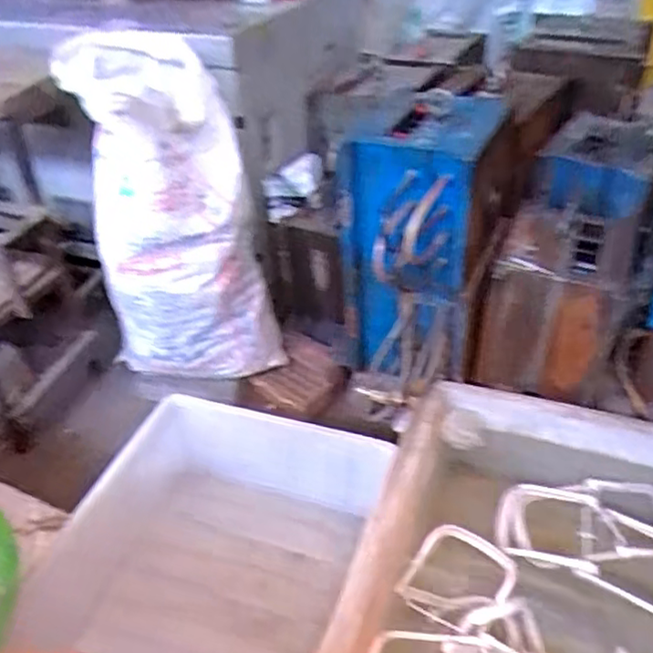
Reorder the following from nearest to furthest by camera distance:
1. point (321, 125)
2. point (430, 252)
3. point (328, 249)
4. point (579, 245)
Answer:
point (430, 252)
point (579, 245)
point (328, 249)
point (321, 125)

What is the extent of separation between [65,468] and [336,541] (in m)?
0.825

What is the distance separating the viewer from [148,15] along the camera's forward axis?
1.425 m

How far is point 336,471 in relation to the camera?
1.426m

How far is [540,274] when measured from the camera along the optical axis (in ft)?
4.232

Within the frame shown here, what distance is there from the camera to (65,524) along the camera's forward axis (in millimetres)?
1409

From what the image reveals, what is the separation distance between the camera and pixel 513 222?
1274 millimetres

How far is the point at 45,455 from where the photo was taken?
1799 mm

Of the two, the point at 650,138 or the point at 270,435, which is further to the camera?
the point at 270,435

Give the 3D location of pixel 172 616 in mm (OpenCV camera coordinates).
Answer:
(-310, 586, 1306)

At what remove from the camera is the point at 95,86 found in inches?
55.05

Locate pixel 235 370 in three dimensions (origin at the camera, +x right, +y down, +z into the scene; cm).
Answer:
(-22.7, 11.1, 161.8)

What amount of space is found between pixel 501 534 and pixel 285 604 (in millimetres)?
460

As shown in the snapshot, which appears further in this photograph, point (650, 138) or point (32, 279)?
point (32, 279)

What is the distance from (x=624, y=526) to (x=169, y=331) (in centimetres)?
103.2

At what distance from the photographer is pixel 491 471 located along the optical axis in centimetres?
136.3

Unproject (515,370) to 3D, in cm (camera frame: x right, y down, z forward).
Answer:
(45.3, 10.6, 155.0)

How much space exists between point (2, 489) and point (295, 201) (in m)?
0.958

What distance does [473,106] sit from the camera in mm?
1183

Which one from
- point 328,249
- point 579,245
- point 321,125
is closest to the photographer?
point 579,245

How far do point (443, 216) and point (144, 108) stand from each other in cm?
60.6

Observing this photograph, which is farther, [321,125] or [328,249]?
[321,125]

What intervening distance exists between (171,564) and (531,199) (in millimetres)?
1092
